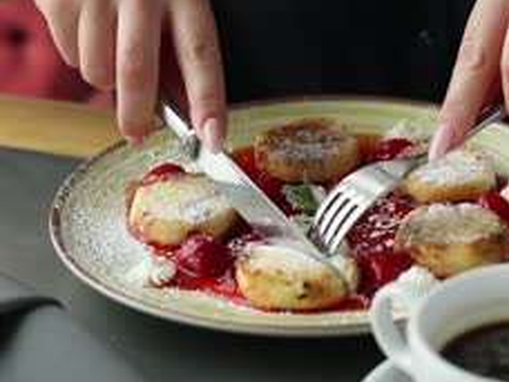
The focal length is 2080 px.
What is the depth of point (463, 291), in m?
0.873
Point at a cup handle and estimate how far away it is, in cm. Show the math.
Location: (389, 327)
Opposite edges: (382, 289), (405, 371)
Size in pixels = √((405 − 382)² + (371 − 289)²) = 85 px
Actual size ≈ 3.6 cm
Distance = focal length × actual size / size in pixels = 2080 × 3.6 / 85 = 88.1 cm
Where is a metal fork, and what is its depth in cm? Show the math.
Location: (371, 188)
Opposite edges: (309, 233), (501, 103)
Size in pixels = √((501 − 309)² + (233 − 103)²) = 232 px
Actual size ≈ 11.6 cm
Distance = focal length × actual size / size in pixels = 2080 × 11.6 / 232 = 104.0 cm
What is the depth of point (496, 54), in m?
1.005
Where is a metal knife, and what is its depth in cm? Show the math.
Location: (235, 184)
Opposite edges: (157, 103), (331, 266)
Size in pixels = √((331 − 157)² + (266 − 103)²) = 238 px
Actual size ≈ 12.0 cm
Distance = focal length × actual size / size in pixels = 2080 × 12.0 / 238 = 104.9 cm
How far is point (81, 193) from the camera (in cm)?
109.7
